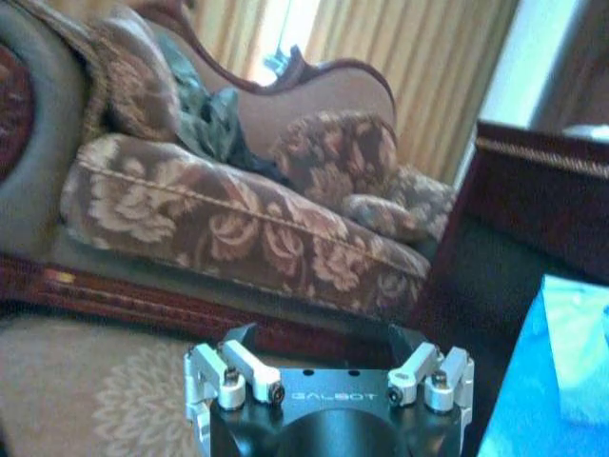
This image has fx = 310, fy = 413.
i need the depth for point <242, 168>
The camera is 1.4 m from point <242, 168>.
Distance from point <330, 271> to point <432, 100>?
~2.4 m
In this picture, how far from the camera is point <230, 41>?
Around 2.2 m.
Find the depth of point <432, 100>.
The depth is 2.9 m.
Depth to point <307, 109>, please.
Around 1.8 m.
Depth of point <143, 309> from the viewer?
That's 0.9 m.
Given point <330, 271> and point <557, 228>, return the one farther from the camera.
That's point <330, 271>.
